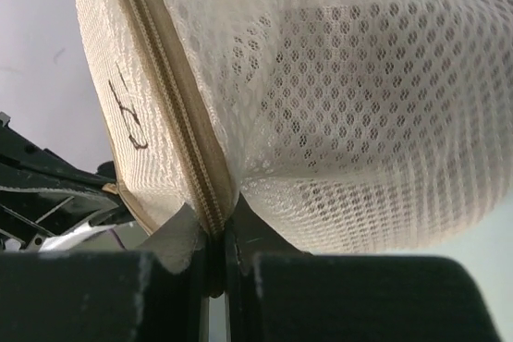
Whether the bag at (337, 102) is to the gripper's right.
yes
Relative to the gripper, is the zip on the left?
yes
